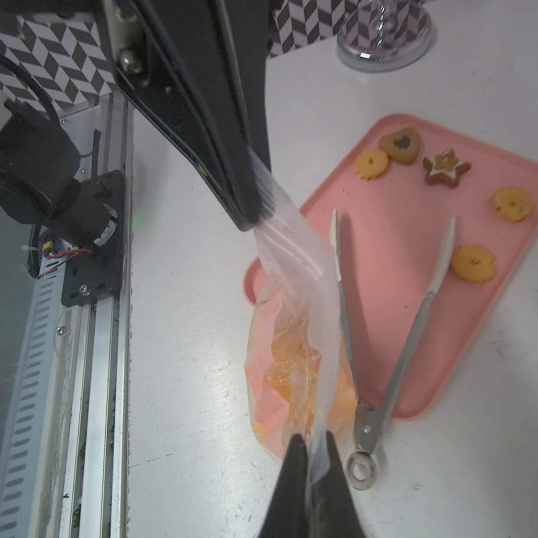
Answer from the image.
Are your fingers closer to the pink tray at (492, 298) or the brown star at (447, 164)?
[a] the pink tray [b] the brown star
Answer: [a]
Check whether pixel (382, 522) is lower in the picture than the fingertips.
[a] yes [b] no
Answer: [a]
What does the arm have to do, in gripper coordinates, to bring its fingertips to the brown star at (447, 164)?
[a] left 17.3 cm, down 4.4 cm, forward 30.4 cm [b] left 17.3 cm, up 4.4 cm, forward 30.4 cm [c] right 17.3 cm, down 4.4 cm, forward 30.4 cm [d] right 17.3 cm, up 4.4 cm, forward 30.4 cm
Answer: [d]
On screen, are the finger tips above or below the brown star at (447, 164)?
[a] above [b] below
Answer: [b]
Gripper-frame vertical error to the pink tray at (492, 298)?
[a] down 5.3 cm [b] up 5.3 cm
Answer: [a]
